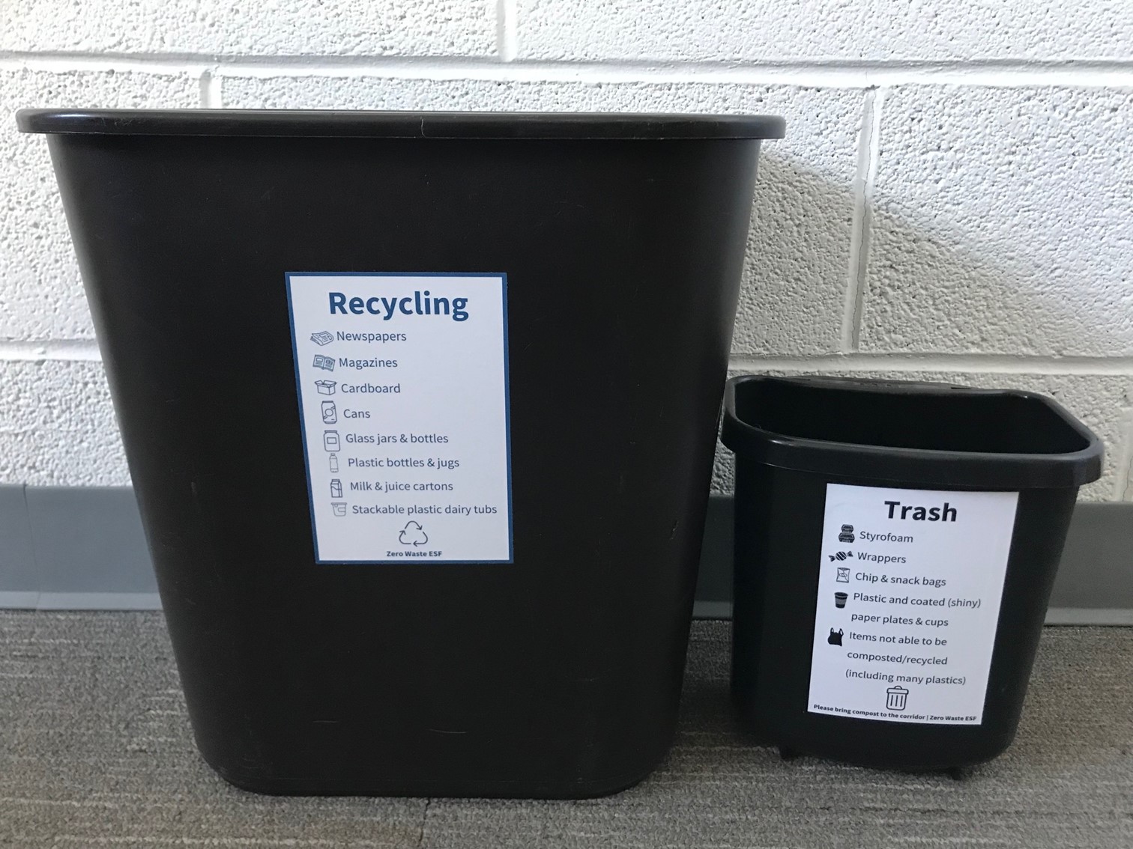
Question: Which of point (82, 75) and the white paper label @ (405, 415) is at the greater distance from the camera?
Answer: point (82, 75)

Question: How far would I have to move to get from the black plastic bin rim @ (396, 126) to the white paper label @ (405, 415) in a straight line?
Answer: approx. 0.147 m

Question: What distance is the black plastic bin rim @ (396, 126) from the camera at?
Answer: approx. 0.584 m

Question: Need depth of the blue border on sign from the camera.
Answer: approx. 0.641 m

Question: Estimate the camera's range to point (952, 421).
Answer: approx. 0.806 m

